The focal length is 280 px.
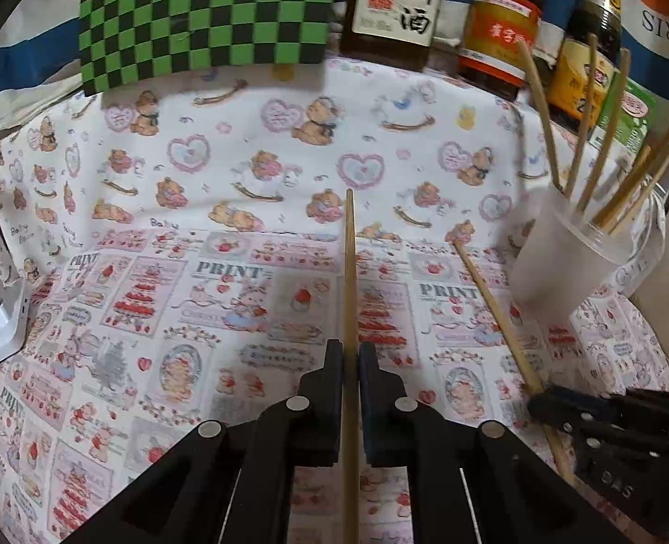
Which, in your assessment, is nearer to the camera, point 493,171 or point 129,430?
point 129,430

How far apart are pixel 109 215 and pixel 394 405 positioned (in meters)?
0.287

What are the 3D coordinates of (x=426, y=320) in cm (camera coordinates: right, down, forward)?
(6.6, 3.4, 19.4)

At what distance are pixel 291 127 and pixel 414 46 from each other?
11.4cm

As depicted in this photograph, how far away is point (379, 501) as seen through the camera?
0.106 m

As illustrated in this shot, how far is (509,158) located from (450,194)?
6.3cm

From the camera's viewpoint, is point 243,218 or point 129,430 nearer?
point 129,430

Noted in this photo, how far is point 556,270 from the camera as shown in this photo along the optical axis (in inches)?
6.75

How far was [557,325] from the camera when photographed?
19.9cm

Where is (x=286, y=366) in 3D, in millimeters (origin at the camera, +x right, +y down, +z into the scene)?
(-29, 55, 159)

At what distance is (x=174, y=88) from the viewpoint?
14.3 cm

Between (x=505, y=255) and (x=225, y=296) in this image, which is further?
(x=505, y=255)

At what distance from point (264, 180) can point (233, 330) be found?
0.374 ft

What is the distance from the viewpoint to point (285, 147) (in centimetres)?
18.9

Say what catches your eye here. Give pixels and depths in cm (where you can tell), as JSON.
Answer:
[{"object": "wooden chopstick", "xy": [349, 267]}, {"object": "frosted plastic cup", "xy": [570, 253], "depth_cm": 15.5}, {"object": "green-and-black checkered box", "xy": [205, 22]}, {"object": "green carton", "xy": [625, 119]}]

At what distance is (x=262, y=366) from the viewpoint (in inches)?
6.15

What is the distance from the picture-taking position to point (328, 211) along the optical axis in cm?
23.3

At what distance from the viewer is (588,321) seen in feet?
0.674
